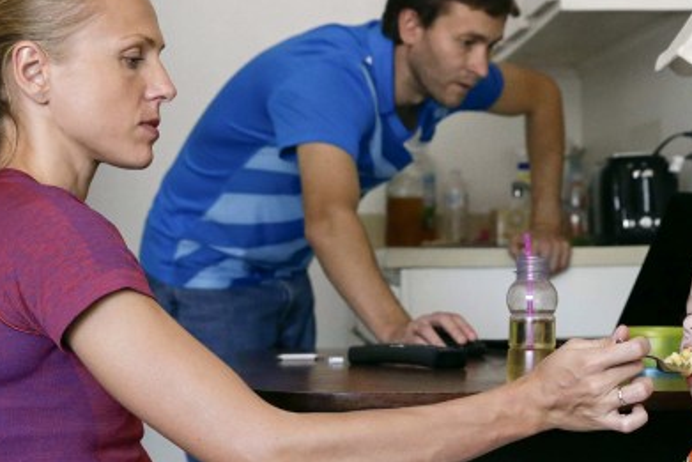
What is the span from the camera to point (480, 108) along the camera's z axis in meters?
3.02

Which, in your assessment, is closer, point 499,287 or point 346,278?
point 346,278

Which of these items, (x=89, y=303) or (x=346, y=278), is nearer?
(x=89, y=303)

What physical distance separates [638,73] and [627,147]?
0.68 ft

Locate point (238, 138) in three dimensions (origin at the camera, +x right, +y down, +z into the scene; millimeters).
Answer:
(-189, -161, 2655)

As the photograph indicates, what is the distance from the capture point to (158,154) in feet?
14.1

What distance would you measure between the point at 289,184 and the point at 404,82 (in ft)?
0.90

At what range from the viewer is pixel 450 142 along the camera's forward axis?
429 centimetres

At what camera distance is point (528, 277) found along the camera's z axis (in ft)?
6.42

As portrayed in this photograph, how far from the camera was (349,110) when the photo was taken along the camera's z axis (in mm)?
2488

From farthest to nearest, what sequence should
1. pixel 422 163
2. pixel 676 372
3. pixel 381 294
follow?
pixel 422 163 > pixel 381 294 > pixel 676 372

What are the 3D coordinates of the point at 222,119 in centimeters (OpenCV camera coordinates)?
(-22, -20, 266)

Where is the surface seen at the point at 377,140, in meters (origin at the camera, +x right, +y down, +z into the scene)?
(0.06, -0.16, 2.63)

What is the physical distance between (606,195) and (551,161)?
363 millimetres

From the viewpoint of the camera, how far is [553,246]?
113 inches

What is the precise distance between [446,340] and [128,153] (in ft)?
2.82

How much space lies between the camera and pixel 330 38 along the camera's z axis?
2608 millimetres

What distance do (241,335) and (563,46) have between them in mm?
1438

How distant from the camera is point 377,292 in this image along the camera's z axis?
7.49ft

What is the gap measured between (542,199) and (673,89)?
23.6 inches

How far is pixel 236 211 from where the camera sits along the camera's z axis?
2.68 m

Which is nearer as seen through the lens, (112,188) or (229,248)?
(229,248)

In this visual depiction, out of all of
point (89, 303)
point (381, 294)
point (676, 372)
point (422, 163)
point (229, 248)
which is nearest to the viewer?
point (89, 303)
